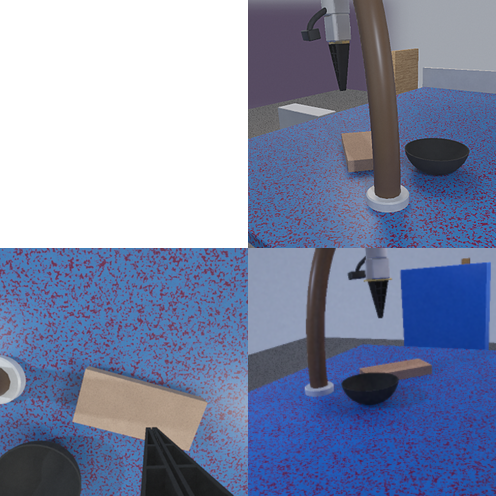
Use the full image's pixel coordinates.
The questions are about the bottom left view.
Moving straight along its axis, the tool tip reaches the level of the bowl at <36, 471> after 203 millimetres.
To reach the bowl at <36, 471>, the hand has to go left.
